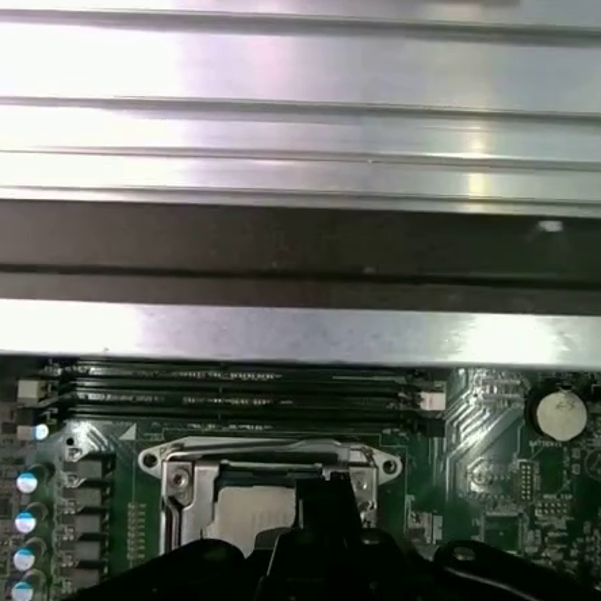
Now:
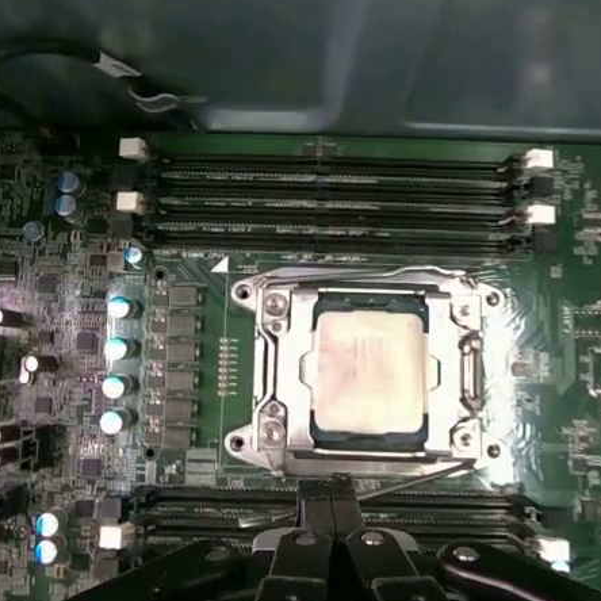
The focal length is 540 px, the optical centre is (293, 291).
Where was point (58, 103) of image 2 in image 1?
out of view
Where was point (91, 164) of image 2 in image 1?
hidden
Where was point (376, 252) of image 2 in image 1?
[279, 421]
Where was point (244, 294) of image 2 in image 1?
[151, 461]
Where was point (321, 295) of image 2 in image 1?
[223, 468]
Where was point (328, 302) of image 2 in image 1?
[229, 474]
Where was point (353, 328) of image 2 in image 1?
[253, 500]
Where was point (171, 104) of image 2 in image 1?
hidden
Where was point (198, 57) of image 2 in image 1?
hidden
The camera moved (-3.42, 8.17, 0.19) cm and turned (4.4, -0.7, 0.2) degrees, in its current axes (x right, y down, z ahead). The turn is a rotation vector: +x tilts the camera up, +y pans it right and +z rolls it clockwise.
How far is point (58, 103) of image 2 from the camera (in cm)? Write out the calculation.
Match in image 1: out of view, so can't triangulate
Depth ≈ 18.9 cm
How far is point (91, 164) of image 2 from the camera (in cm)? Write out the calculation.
Match in image 1: hidden, so can't triangulate
Depth ≈ 20.8 cm
